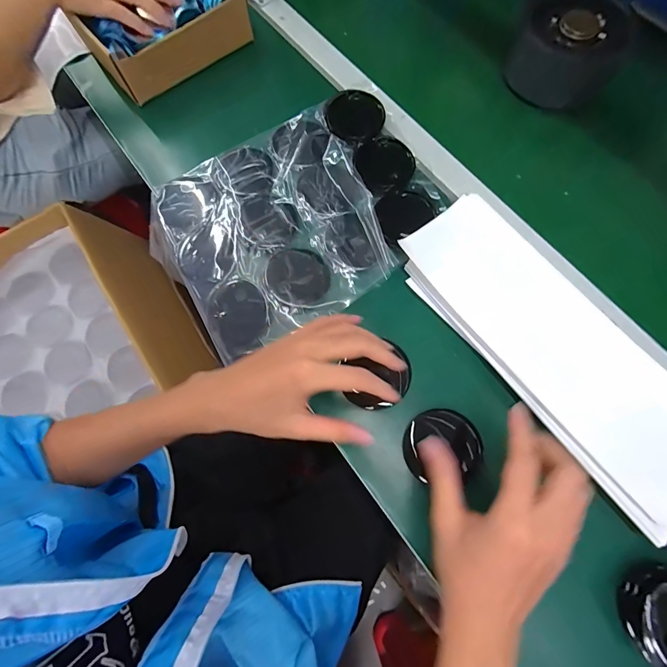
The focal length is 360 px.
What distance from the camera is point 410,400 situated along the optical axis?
42.5cm

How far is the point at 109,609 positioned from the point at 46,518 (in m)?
0.077

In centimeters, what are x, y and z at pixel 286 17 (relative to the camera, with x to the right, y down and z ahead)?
(-7.4, -49.5, 56.3)

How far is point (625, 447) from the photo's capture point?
1.136ft

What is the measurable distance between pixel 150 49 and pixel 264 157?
20.2 centimetres

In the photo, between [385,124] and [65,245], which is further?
[65,245]

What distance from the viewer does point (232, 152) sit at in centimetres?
47.4

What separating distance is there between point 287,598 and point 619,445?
38.7 centimetres

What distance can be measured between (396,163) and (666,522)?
0.467m

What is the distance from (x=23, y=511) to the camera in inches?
9.83

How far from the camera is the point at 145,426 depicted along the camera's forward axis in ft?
1.021

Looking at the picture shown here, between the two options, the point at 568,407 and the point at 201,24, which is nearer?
the point at 568,407

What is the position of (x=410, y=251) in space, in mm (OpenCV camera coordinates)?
(86, -92, 404)

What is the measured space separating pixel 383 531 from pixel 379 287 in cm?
31.5

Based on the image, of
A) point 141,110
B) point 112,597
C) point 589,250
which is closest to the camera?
point 112,597

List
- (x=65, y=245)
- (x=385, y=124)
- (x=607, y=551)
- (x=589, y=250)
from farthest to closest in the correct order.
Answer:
(x=65, y=245), (x=589, y=250), (x=385, y=124), (x=607, y=551)

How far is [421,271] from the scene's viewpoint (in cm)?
40.5

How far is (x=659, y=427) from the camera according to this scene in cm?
34.1

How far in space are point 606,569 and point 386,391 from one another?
29.4 cm

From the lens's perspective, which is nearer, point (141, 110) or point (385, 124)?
point (385, 124)

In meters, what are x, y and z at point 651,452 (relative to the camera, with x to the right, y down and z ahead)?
(0.300, 0.113, 0.338)

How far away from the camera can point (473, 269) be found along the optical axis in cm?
41.0

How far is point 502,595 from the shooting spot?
25.2cm
